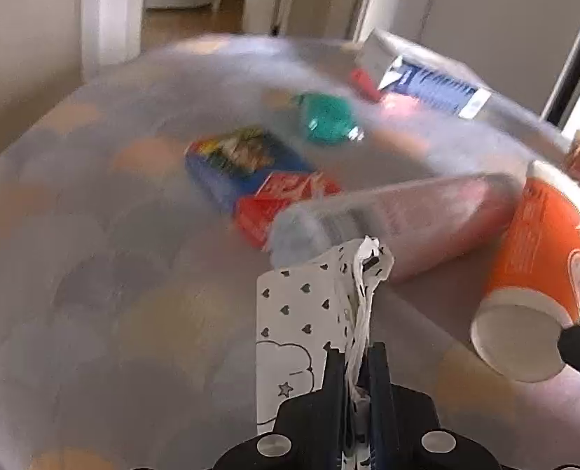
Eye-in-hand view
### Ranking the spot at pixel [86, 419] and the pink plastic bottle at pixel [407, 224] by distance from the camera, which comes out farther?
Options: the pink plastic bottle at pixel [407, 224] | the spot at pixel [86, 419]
the pink plastic bottle at pixel [407, 224]

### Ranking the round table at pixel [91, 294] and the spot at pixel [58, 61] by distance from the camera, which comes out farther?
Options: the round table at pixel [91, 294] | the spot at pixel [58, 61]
the spot at pixel [58, 61]

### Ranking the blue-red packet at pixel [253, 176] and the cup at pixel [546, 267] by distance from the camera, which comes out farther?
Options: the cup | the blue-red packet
the blue-red packet

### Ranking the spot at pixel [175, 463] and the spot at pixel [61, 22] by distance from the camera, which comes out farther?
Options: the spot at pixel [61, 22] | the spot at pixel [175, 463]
the spot at pixel [61, 22]

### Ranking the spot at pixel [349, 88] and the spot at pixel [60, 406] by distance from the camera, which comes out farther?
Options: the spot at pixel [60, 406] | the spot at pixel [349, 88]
the spot at pixel [349, 88]

